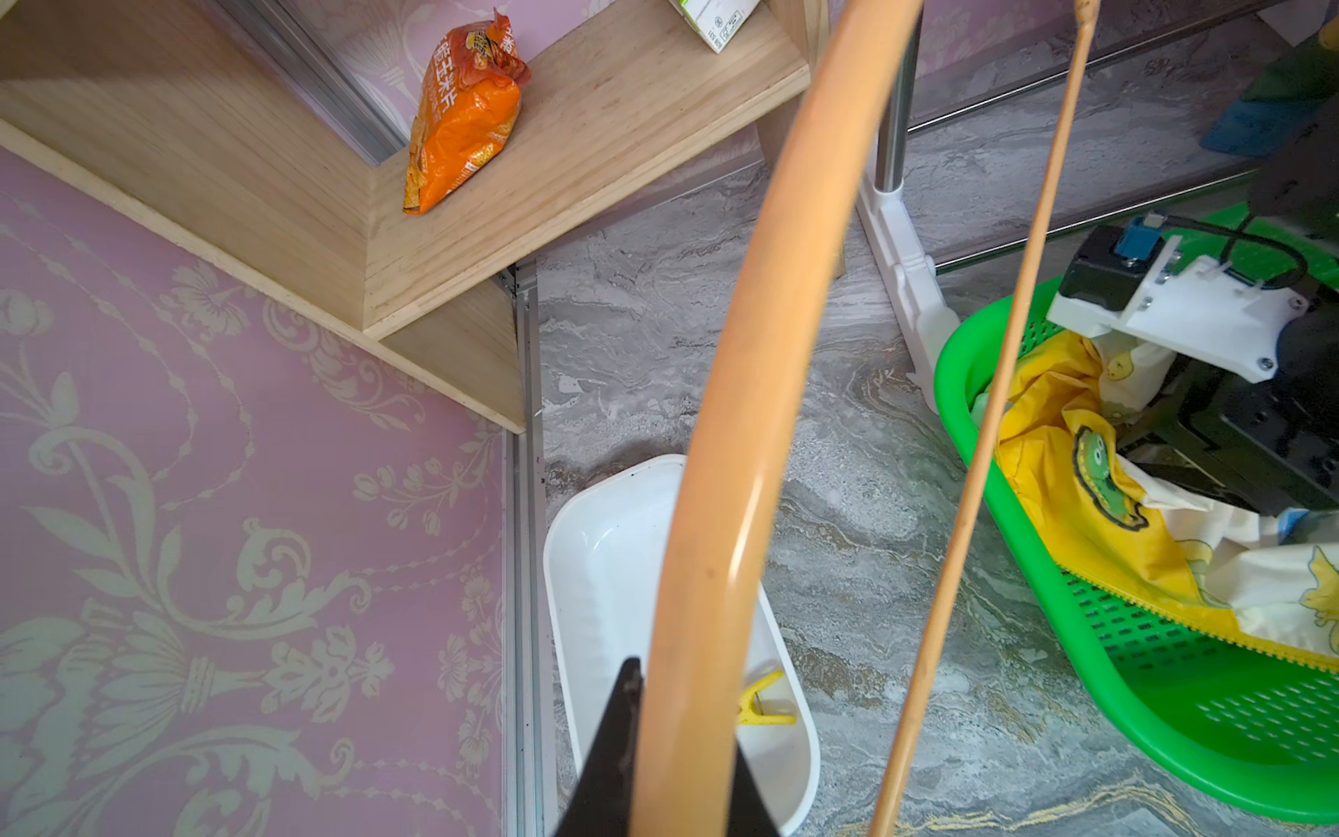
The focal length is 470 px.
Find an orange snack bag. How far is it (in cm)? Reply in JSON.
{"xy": [476, 77], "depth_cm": 33.5}
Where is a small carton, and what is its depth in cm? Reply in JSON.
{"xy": [708, 27], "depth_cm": 31.2}
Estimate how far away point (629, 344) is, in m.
0.532
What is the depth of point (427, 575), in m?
0.431
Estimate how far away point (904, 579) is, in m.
0.361
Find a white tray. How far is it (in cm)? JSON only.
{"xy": [611, 527], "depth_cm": 44.7}
